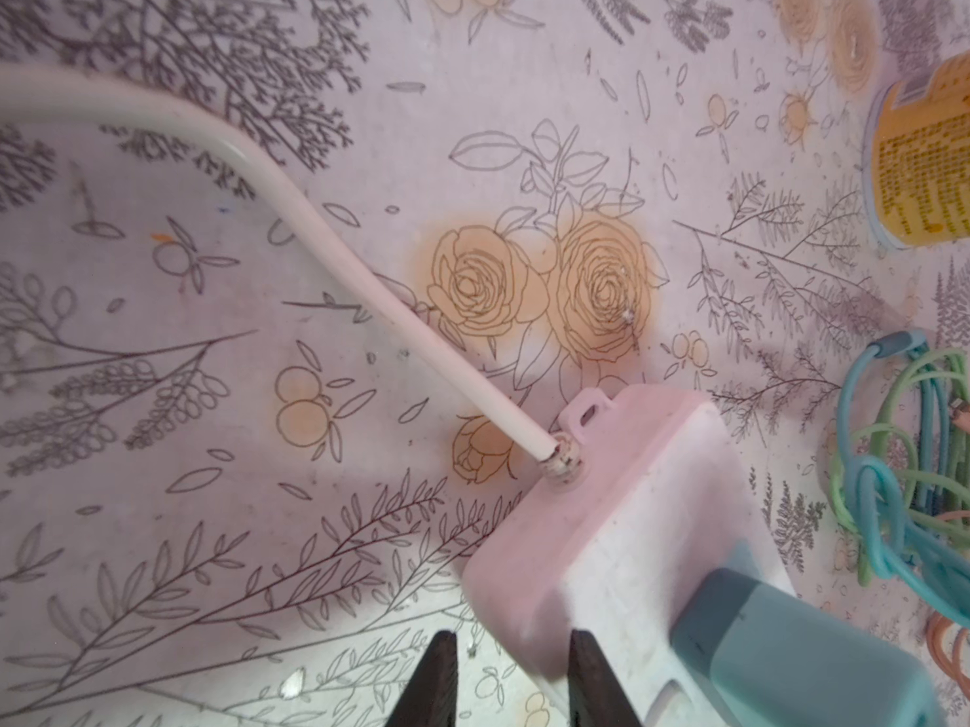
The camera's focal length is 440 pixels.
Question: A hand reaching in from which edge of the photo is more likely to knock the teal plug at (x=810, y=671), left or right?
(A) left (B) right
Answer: (B)

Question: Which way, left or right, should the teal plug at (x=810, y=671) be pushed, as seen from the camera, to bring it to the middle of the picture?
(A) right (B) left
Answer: (B)

